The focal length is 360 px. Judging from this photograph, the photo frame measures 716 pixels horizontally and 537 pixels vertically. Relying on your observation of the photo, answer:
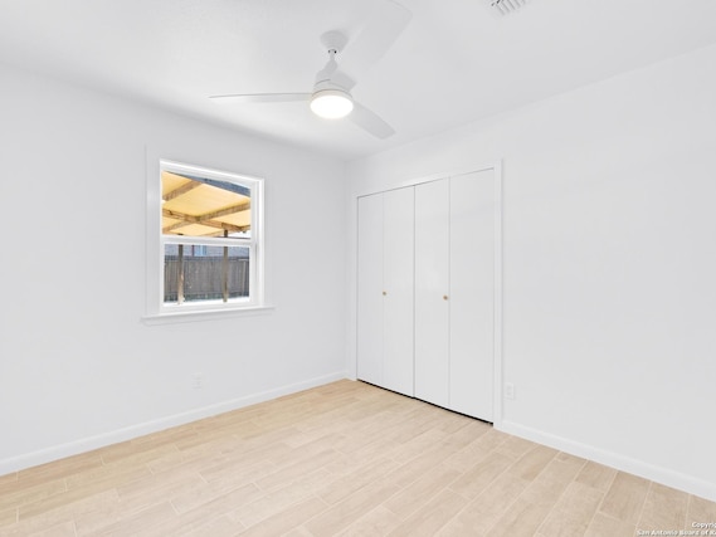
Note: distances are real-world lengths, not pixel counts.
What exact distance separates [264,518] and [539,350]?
210 cm

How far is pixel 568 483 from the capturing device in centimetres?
217

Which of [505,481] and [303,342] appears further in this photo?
[303,342]

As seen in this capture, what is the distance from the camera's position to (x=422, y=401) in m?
3.45

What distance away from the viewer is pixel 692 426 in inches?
83.8

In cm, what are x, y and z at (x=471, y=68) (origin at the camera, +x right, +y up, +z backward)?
(69, 123, -226)

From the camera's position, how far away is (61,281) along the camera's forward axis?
90.7 inches

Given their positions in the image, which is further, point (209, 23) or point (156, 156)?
point (156, 156)

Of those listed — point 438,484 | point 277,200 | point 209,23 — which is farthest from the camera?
point 277,200

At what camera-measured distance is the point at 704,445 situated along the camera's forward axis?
210 centimetres

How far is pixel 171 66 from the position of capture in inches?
84.4

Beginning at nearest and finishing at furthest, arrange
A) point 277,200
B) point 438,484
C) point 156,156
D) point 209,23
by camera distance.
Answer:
point 209,23 < point 438,484 < point 156,156 < point 277,200

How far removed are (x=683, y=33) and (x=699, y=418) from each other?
6.82 feet

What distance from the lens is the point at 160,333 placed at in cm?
276

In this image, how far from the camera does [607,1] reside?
1735 mm

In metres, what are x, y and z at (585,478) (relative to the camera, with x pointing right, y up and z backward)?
(1.35, -1.26, -2.23)

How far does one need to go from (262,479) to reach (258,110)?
257 centimetres

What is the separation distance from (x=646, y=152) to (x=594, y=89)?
54 centimetres

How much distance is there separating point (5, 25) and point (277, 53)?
1.37 meters

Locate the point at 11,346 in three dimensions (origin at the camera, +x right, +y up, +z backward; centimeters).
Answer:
(-213, -48, -213)

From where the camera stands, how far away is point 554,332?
2.62m

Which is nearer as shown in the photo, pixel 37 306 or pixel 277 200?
pixel 37 306

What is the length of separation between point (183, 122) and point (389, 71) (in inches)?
67.5
